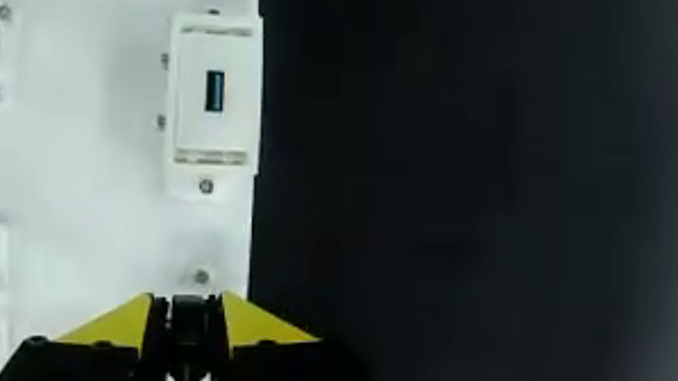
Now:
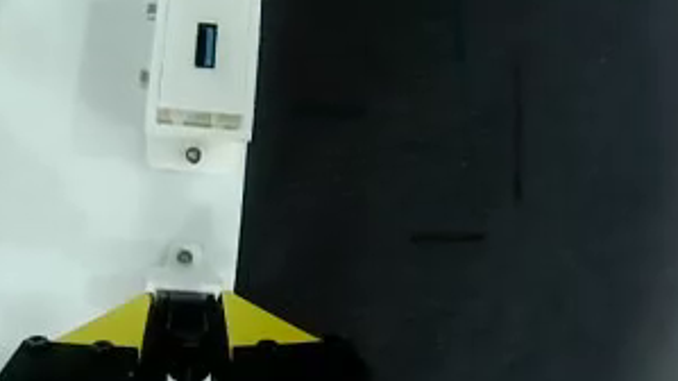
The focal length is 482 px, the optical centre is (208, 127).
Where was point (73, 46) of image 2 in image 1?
[93, 92]
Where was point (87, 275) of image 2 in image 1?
[115, 297]
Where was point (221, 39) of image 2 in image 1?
[228, 85]
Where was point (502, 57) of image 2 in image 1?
[488, 78]
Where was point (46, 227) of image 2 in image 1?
[76, 256]
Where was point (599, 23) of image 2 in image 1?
[583, 37]
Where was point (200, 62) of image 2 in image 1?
[210, 106]
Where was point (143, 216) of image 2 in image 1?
[164, 243]
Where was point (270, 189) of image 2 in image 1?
[277, 213]
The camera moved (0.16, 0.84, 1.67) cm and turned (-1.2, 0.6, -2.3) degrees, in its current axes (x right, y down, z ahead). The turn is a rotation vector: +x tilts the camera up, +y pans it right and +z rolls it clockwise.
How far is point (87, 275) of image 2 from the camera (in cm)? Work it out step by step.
In image 1: (115, 297)
Lens distortion: too large to triangulate
Estimated depth ~ 14.2 cm
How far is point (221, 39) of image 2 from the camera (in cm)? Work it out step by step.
In image 1: (228, 85)
Lens distortion: small
Corrected for the turn = (228, 85) rotated by (1.2, -0.6, 2.3) degrees = (225, 76)
Shift in y = 76 - 39 = 37 px
Pixels from centre = 76 - 127 = -51 px
Depth = (focal length * move down - pixels from centre * move ahead) / shift = (482 * 0.84 - (-51) * 1.67) / 37 = (404.88 - (-85.17)) / 37 = 490.05 / 37 = 13.2 cm
